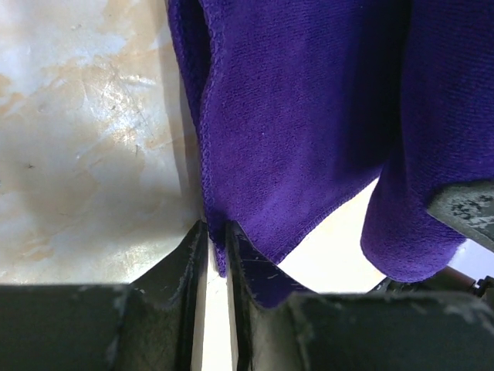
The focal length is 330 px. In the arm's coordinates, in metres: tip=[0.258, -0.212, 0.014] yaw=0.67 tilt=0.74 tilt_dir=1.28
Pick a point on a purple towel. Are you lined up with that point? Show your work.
Purple towel: pixel (348, 92)
Going straight down, the gripper lands at: (216, 228)
Offset right in the image ≈ 0.075 m
Offset up in the image ≈ 0.051 m
Image right, in the arm's axes = (cos(yaw), sin(yaw)) = (cos(0.67), sin(0.67)) = (0.784, 0.621)
Image up, in the arm's axes = (-sin(yaw), cos(yaw)) = (-0.621, 0.784)
Move = offset right × image right + offset up × image up = 0.075 × (0.784, 0.621) + 0.051 × (-0.621, 0.784) = (0.027, 0.087) m
Goal = tip + move = (0.258, -0.212) + (0.027, 0.087) = (0.285, -0.125) m
Distance to move = √(0.027² + 0.087²) = 0.091 m
Lined up (within 0.02 m)? 0.091 ≥ 0.02, so no
